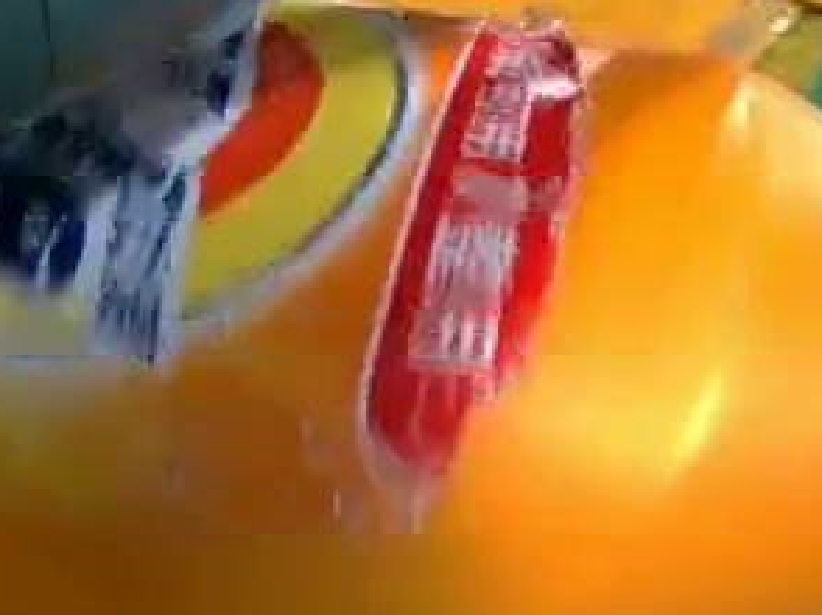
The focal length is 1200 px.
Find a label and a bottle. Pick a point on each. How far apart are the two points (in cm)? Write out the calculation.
Label: at (493, 180), depth ≈ 11.9 cm
Bottle: at (429, 375), depth ≈ 11.7 cm
Gap in the image plane ≈ 2.0 cm
Depth gap = 11.9 - 11.7 = 0.2 cm
Distance = sqrt(gap in the image plane^2 + depth gap^2) = sqrt(2.0^2 + 0.2^2) = 2.0 cm
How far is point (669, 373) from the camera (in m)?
0.114
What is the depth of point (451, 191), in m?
0.118
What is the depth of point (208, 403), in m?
0.120
